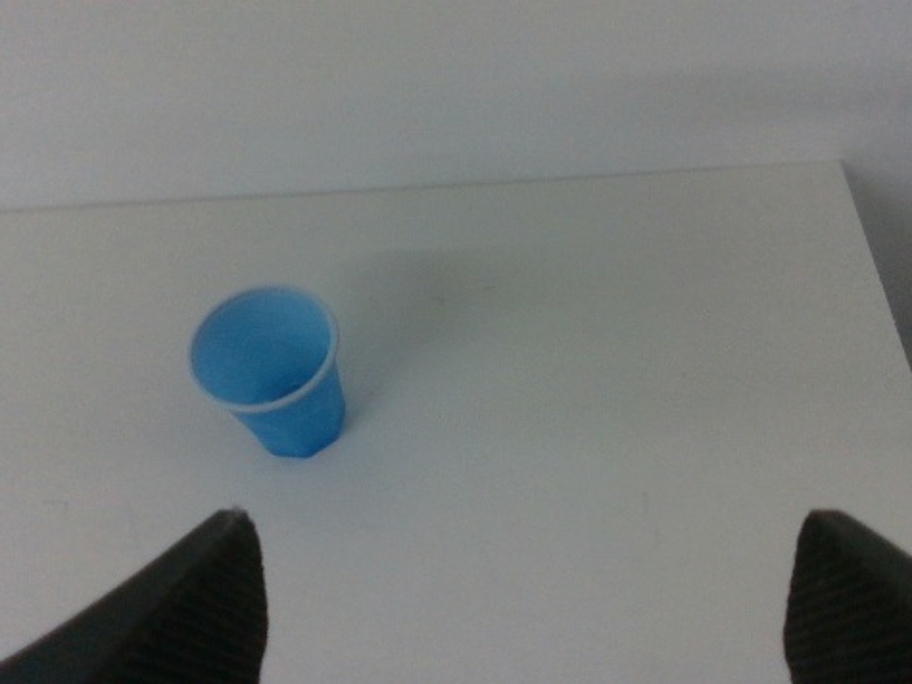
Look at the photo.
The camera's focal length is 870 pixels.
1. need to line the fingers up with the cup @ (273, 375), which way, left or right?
left
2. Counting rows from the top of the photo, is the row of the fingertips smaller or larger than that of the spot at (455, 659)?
smaller
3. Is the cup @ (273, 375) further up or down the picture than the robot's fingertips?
up
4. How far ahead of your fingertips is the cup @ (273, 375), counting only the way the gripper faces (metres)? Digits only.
0.341
